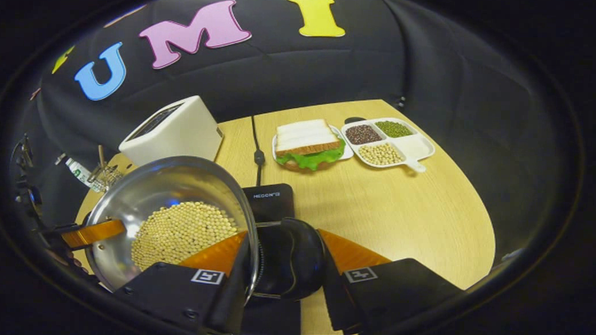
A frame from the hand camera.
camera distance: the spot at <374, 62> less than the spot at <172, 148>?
nope
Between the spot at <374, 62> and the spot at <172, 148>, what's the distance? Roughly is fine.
About 676 millimetres apart.
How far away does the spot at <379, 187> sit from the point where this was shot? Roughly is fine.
Maybe 217 millimetres.
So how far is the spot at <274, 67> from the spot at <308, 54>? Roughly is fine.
About 122 millimetres.
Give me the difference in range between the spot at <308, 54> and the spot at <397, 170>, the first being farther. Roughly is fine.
Roughly 200 millimetres.
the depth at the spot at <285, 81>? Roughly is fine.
The depth is 507 millimetres.
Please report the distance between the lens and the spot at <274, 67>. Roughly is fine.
Approximately 462 millimetres.
